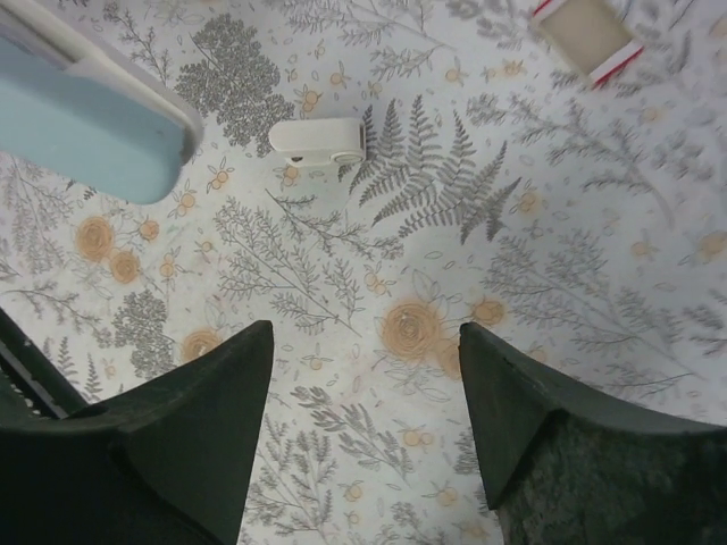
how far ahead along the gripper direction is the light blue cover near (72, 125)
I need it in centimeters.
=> 3.8
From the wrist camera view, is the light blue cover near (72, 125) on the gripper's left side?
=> yes
